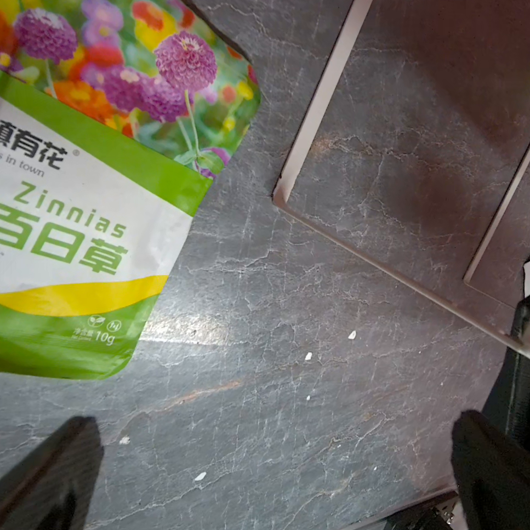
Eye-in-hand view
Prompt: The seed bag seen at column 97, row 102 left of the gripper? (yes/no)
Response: Yes

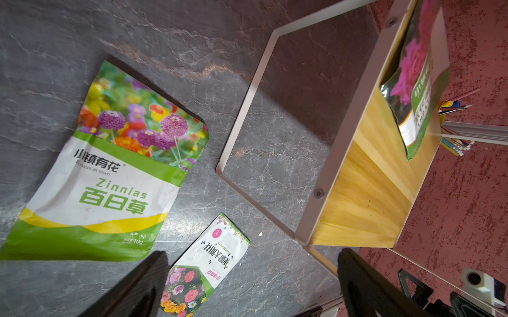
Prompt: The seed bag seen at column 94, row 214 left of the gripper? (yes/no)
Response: Yes

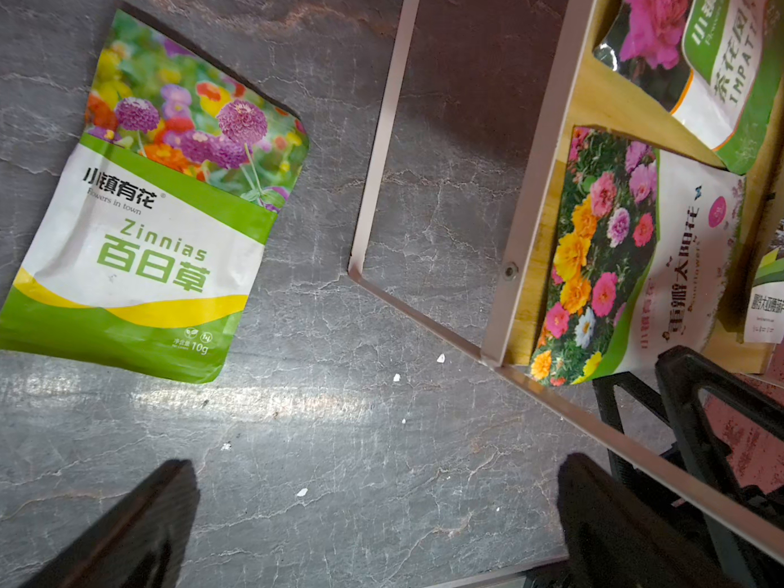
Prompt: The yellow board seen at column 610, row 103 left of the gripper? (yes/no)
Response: No

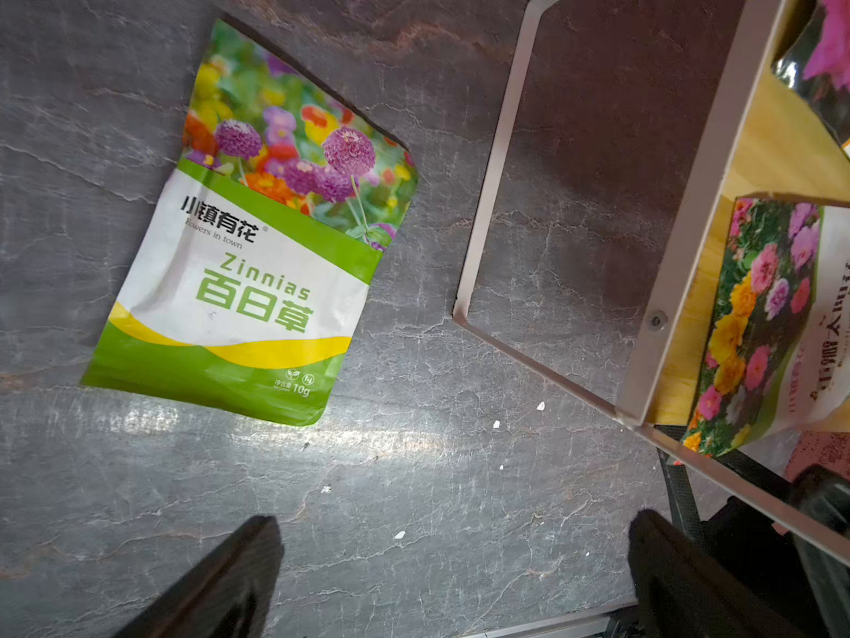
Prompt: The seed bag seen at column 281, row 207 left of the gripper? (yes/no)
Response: Yes

